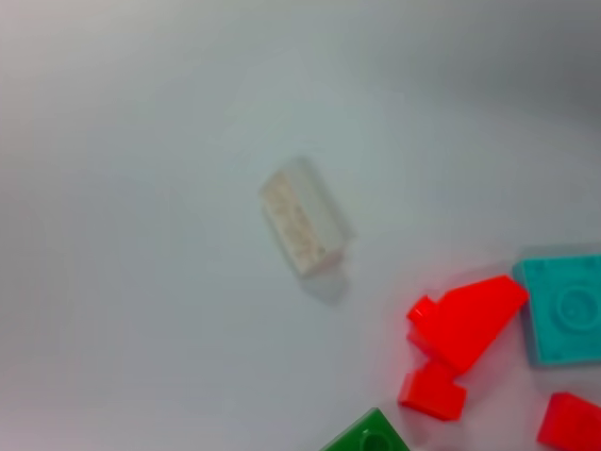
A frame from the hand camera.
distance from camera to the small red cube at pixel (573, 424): 18.7cm
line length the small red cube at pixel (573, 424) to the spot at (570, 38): 13.2cm
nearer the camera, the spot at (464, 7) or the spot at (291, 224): the spot at (291, 224)
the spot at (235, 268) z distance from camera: 20.5cm
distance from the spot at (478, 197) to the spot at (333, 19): 8.2cm
